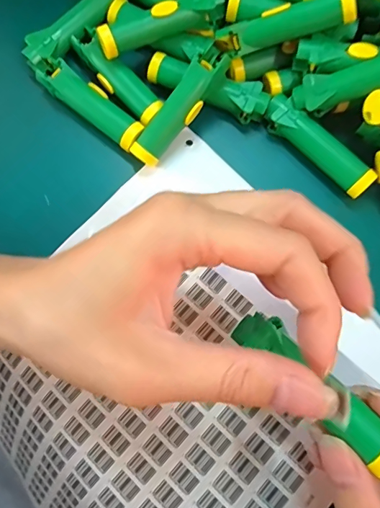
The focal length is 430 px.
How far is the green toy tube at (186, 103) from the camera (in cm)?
26.8
